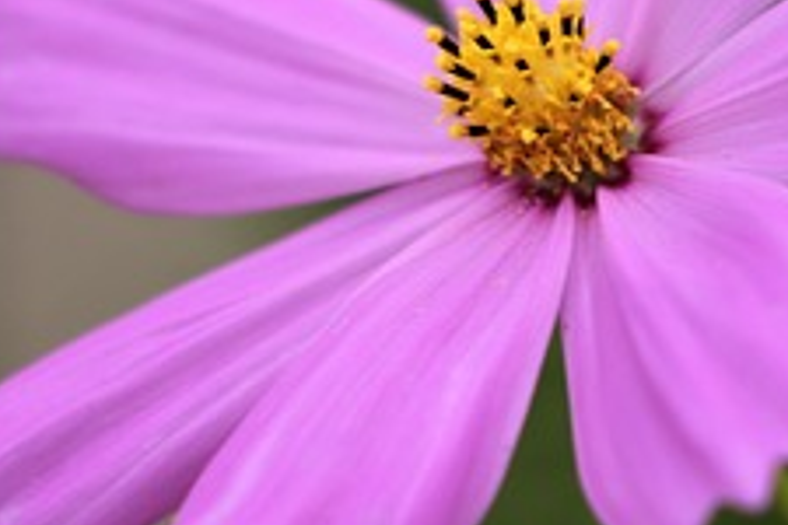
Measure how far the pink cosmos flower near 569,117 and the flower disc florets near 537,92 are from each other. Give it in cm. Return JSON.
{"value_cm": 0.3}

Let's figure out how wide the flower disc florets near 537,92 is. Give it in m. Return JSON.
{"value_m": 0.012}

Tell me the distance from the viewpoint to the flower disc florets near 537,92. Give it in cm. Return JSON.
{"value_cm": 23.7}

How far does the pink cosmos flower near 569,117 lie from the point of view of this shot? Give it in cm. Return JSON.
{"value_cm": 23.4}

